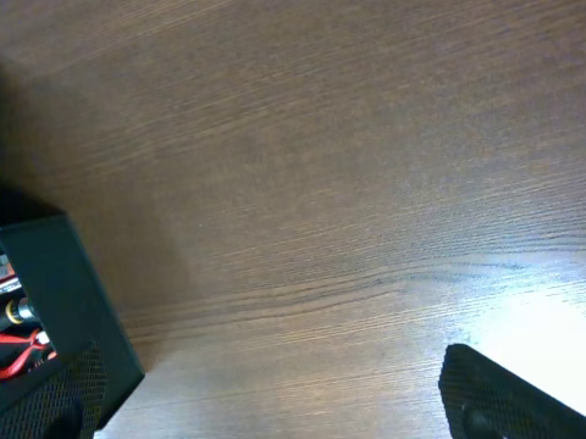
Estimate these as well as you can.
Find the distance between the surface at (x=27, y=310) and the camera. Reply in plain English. Relative to the camera, the surface at (x=27, y=310) sits at a depth of 36.7cm.
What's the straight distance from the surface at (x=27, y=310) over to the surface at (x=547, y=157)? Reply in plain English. As the crow flies, the surface at (x=27, y=310) to the surface at (x=547, y=157) is 47.9cm.
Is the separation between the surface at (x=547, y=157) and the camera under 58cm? Yes
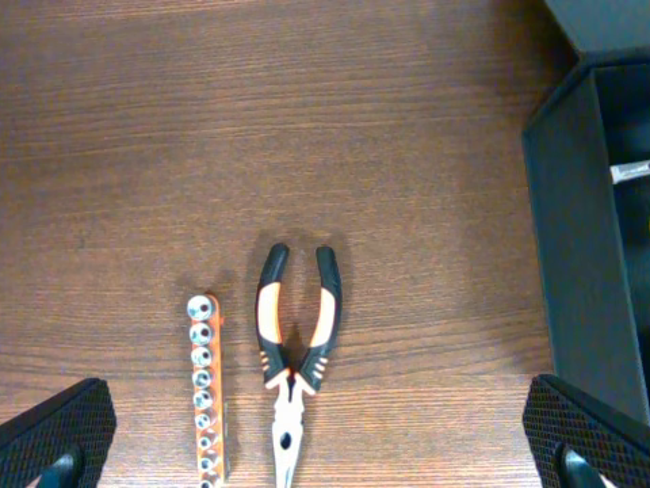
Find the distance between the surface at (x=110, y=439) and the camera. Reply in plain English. Relative to the camera, the surface at (x=110, y=439) sits at a depth of 9.5cm.
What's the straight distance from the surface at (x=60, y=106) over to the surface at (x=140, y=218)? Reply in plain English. As the crow flies, the surface at (x=60, y=106) to the surface at (x=140, y=218) is 11.2cm.
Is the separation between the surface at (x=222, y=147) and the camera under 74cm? Yes
